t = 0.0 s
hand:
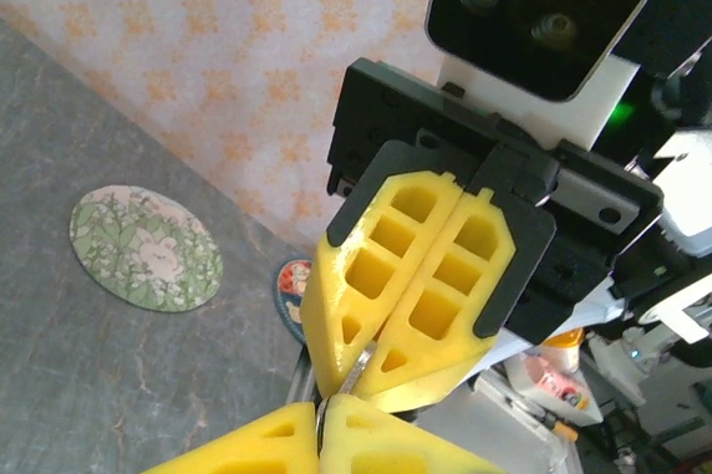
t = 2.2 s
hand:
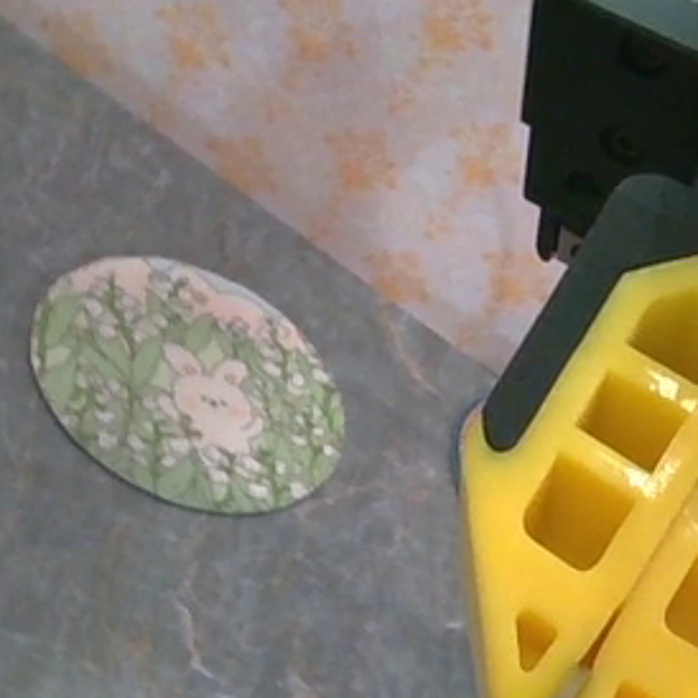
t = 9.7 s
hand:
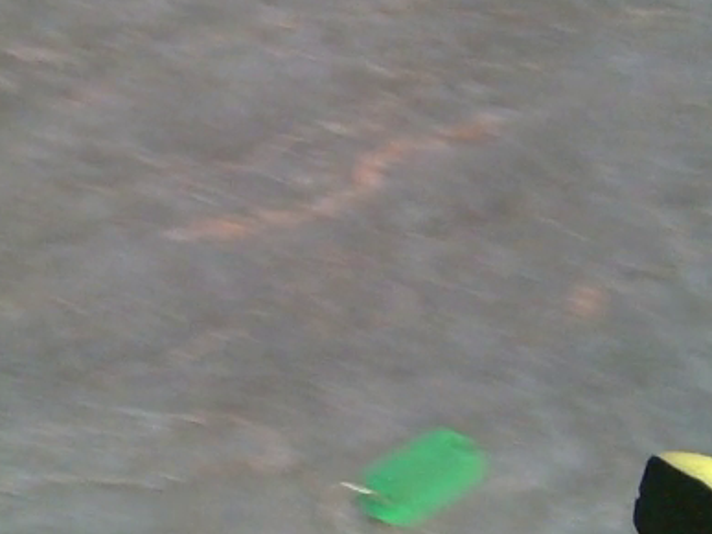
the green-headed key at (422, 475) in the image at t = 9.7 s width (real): 2.7 centimeters
